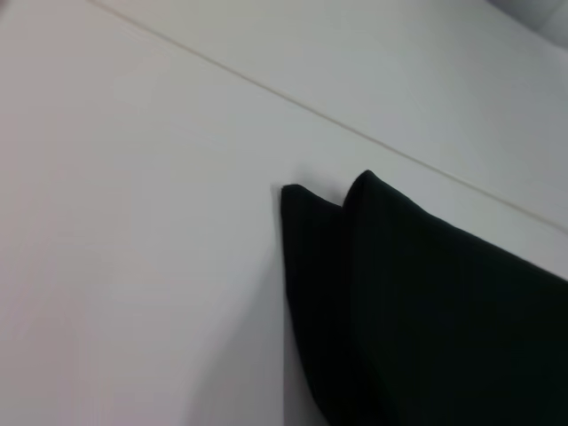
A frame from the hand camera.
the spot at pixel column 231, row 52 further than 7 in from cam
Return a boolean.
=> True
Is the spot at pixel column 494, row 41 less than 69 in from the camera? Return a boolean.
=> True
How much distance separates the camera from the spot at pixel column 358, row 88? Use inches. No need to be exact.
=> ~18 in
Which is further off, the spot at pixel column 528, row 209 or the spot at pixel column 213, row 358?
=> The spot at pixel column 528, row 209
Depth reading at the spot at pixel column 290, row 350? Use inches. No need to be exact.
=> ~10 in
